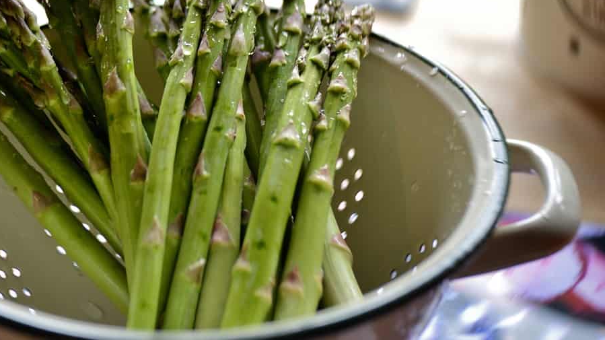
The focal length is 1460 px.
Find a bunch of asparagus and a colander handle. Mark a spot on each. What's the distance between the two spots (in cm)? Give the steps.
Bunch of asparagus: at (208, 126), depth: about 51.8 cm
Colander handle: at (539, 223), depth: about 49.5 cm
Gap in the image plane: about 11.6 cm
Depth gap = 51.8 - 49.5 = 2.3 cm
Total distance = sqrt(gap in the image plane^2 + depth gap^2) = sqrt(11.6^2 + 2.3^2) = 11.8 cm
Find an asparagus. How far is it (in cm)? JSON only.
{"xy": [118, 59], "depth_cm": 53.9}
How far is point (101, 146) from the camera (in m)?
0.542
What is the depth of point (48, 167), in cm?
54.1
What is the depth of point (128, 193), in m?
0.515
